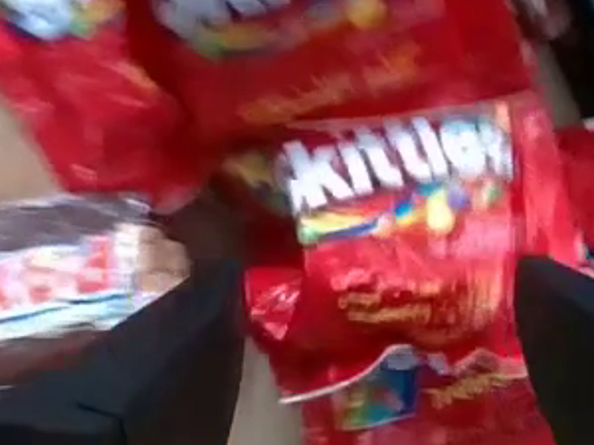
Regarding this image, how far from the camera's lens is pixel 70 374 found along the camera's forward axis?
0.068 metres

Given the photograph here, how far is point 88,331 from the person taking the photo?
0.118m

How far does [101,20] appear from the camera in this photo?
12.1cm

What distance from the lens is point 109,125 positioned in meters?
0.127

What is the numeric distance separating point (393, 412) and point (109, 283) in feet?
0.192

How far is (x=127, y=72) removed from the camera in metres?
0.123

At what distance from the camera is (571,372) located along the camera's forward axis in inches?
3.38

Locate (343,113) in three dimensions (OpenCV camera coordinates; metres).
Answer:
(0.009, -0.020, 0.115)

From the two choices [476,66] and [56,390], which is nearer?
[56,390]

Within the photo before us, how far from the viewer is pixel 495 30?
11.3cm

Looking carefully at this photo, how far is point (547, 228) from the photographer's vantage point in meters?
0.121

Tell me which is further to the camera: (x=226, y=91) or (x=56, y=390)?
(x=226, y=91)

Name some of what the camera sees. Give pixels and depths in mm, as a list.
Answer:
- red packet [406,271]: 113 mm

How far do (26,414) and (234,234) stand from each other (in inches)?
2.96

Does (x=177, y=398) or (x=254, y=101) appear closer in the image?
(x=177, y=398)

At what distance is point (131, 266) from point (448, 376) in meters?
0.063

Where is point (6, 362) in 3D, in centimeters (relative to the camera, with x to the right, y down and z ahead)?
(-5.1, 2.5, 11.9)

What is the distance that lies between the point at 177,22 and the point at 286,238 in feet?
0.139
